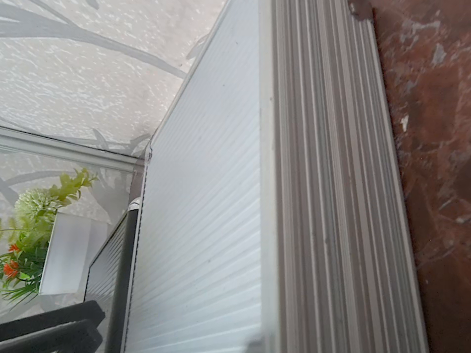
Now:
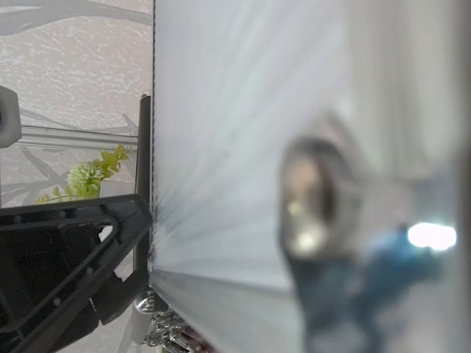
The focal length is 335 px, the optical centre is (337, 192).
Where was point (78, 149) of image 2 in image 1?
[32, 153]
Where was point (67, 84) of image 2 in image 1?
[34, 93]
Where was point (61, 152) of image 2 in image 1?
[10, 154]
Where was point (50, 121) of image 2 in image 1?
[4, 121]
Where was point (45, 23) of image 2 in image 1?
[22, 36]
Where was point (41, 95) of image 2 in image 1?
out of view
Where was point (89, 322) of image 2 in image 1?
moved
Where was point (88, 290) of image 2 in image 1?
moved
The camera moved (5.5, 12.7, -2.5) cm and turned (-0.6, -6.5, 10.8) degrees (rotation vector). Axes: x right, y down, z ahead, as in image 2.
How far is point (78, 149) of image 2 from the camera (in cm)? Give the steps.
Match in image 1: (32, 153)
Lens distortion: small
Without the rotation = (32, 153) rotated by (0.6, 6.5, -10.8) degrees = (93, 202)
Disparity in y = 202 - 149 = 53 px
Pixels from centre = 202 - 192 = 10 px
Depth = (focal length × move down - pixels from centre × move ahead) / disparity = (335 × 12.7 - 10 × (-2.5)) / 53 = (4254.5 - (-25)) / 53 = 4279.5 / 53 = 80.7 cm
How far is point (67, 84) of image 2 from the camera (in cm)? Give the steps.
Match in image 1: (34, 93)
Lens distortion: small, but non-square pixels can throw off triangulation
Estimated depth ≈ 66.6 cm
